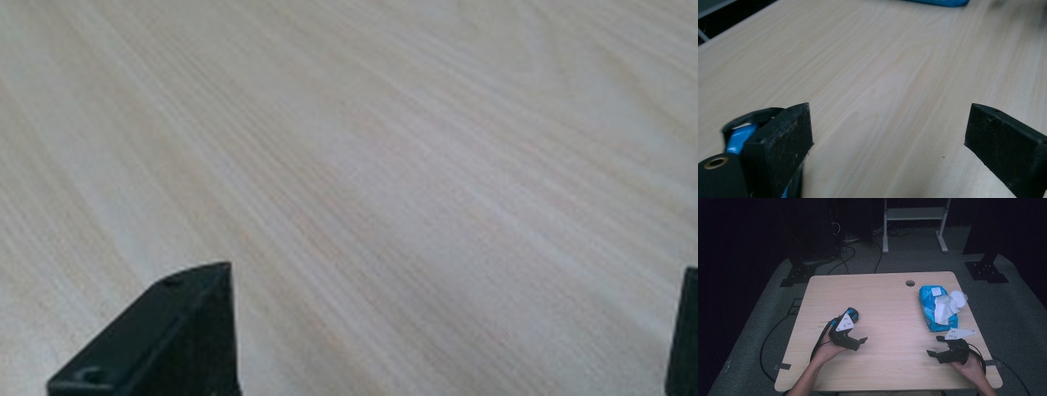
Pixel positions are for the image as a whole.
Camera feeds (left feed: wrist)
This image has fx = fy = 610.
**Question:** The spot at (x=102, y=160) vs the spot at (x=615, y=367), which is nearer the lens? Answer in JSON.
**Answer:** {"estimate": "spot at (x=615, y=367)"}

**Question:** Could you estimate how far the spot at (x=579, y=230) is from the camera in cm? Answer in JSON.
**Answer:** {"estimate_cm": 15.0}

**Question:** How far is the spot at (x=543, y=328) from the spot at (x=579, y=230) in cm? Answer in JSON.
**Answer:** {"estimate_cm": 3.0}

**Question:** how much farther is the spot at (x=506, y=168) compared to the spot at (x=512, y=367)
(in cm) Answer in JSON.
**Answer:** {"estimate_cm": 3.5}

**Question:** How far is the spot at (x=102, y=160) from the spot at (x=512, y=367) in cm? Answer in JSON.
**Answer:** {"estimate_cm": 13.0}

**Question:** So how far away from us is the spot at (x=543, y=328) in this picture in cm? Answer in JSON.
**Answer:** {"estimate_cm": 13.5}

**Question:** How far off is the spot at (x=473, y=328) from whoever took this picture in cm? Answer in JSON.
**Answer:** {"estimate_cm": 13.7}

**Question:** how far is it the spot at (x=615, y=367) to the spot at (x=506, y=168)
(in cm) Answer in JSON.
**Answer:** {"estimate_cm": 6.1}

